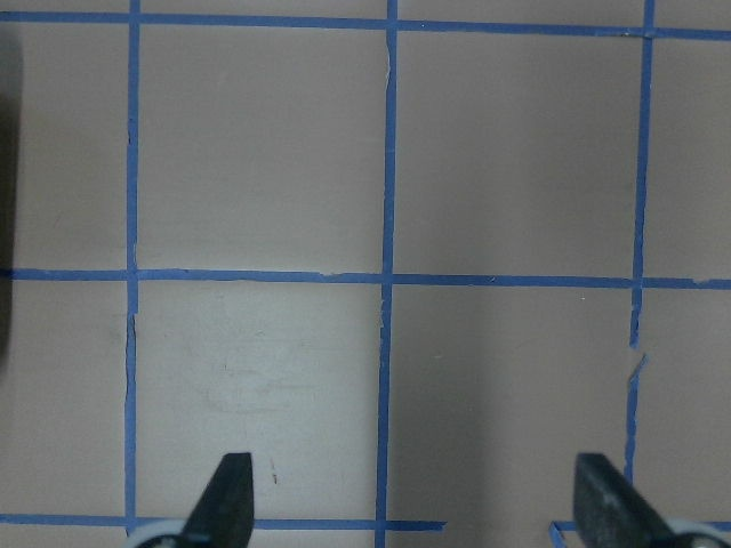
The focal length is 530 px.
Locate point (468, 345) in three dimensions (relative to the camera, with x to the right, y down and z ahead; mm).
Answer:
(94, 70, 508)

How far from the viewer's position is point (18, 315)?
49.8cm

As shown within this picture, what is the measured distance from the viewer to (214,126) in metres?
0.496

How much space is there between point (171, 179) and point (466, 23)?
314mm

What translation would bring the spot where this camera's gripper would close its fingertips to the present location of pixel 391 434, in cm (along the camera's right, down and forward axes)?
(0.8, 9.7, 34.9)

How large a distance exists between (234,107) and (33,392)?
13.04 inches

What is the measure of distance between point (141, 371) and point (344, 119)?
1.010ft

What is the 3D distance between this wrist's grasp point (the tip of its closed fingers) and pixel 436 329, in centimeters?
35.0

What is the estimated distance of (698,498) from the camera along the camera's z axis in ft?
1.698

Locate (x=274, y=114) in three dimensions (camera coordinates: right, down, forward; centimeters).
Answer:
(-9.0, -14.9, 49.7)

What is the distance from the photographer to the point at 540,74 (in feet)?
1.638

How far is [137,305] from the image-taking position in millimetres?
501

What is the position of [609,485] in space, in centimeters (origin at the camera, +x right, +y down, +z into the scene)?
(5.7, 5.1, 12.6)

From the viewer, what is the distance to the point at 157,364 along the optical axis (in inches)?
19.80

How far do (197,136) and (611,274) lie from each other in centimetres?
41.6

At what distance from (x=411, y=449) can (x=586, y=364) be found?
18.8cm

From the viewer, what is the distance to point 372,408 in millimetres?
508

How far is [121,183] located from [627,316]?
1.635 feet

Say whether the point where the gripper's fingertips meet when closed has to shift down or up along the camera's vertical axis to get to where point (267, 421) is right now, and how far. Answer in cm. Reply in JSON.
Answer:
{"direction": "down", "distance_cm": 8.4}

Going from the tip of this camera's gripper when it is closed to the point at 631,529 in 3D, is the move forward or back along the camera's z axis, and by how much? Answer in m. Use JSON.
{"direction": "back", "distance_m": 0.048}

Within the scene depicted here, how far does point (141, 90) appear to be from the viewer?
0.493 metres

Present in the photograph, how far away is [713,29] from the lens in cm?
50.0
